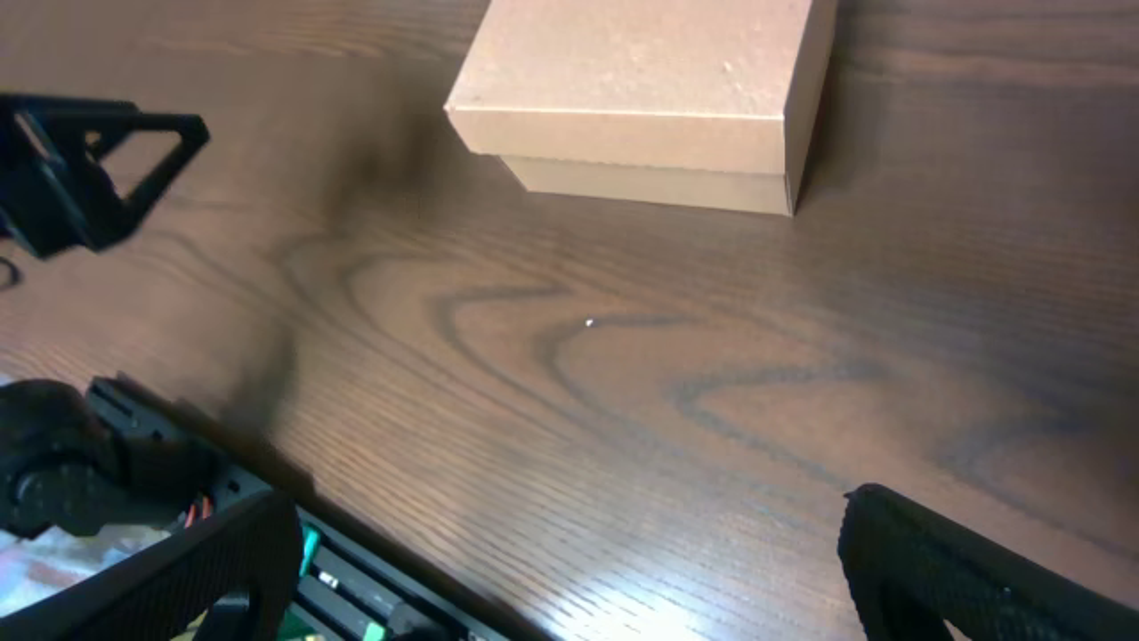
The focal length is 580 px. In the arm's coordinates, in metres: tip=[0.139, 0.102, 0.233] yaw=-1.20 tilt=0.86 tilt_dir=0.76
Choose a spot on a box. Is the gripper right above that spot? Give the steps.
Box: at (634, 98)
Where the gripper would land: (750, 532)
Gap right in the picture ≈ -0.023 m
Gap up in the picture ≈ 0.205 m
Picture right, in the arm's axes = (cos(yaw), sin(yaw)) = (cos(-1.20), sin(-1.20)) = (0.362, -0.932)
Picture up, in the arm's axes = (-sin(yaw), cos(yaw)) = (0.932, 0.362)
Move = gap right × picture right + gap up × picture up = -0.023 × (0.362, -0.932) + 0.205 × (0.932, 0.362) = (0.183, 0.096) m
New position = tip + move = (0.139, 0.102) + (0.183, 0.096) = (0.322, 0.198) m
Length of the move = √(0.183² + 0.096²) = 0.207 m
Lined up (within 0.02 m)? 0.207 ≥ 0.02, so no
